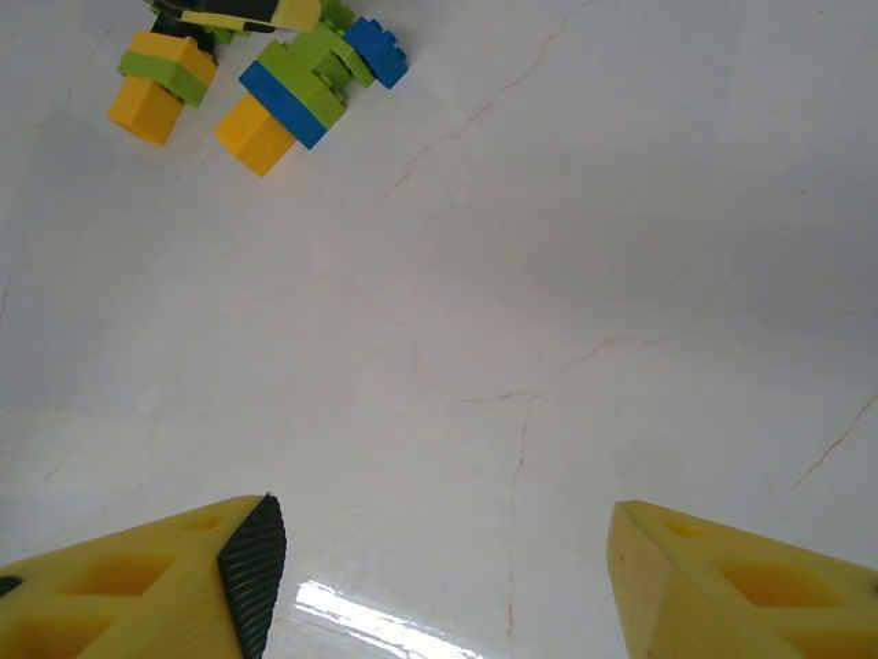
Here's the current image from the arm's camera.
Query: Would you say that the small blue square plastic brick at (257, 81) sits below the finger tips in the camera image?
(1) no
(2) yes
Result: (1) no
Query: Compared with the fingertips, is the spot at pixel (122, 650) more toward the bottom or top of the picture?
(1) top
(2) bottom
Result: (2) bottom
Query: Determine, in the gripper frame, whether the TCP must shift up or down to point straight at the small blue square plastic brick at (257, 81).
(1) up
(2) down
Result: (1) up
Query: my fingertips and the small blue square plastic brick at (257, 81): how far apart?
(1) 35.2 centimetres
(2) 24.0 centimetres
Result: (1) 35.2 centimetres
